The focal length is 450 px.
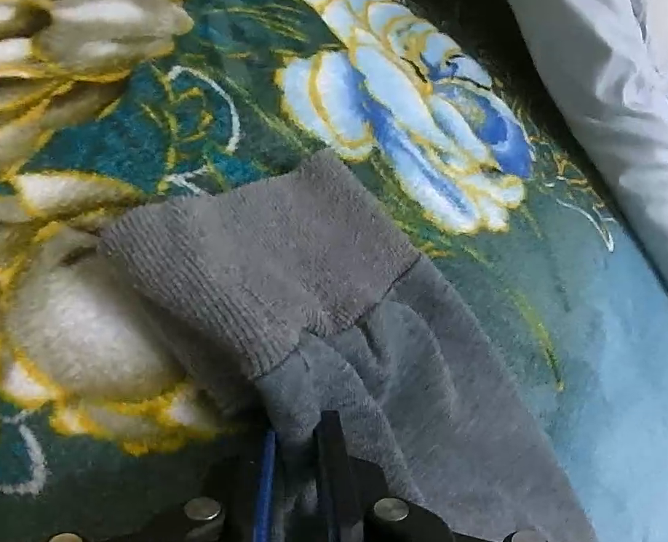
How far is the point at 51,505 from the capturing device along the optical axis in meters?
0.089

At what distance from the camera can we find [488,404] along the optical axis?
0.165m

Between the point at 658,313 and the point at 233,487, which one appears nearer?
the point at 233,487

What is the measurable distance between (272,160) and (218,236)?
4.9 cm

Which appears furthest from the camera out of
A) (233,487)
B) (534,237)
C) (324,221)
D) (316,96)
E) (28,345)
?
(534,237)

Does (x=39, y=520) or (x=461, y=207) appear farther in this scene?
(x=461, y=207)

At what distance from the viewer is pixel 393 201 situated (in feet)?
0.650

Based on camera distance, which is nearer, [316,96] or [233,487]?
[233,487]

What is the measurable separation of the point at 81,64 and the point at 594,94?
0.335 meters

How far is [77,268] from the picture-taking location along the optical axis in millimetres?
120

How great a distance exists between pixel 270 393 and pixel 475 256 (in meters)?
0.133

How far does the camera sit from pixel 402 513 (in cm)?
7.1

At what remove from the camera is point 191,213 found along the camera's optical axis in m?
0.138

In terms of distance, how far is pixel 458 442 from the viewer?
0.155 meters

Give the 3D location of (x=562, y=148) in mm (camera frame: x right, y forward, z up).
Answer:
(189, 322, 102)

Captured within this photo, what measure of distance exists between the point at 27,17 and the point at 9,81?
4.4 cm

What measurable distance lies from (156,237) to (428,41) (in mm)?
257

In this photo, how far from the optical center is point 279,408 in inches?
4.56

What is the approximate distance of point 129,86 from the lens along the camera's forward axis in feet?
0.507

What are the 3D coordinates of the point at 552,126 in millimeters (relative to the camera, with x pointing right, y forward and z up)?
(185, 329, 122)

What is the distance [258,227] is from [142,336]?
0.180 ft

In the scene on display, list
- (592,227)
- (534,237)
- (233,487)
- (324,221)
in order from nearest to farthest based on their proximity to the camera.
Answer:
1. (233,487)
2. (324,221)
3. (534,237)
4. (592,227)

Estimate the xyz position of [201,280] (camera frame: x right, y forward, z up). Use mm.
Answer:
(-38, 124, -3)
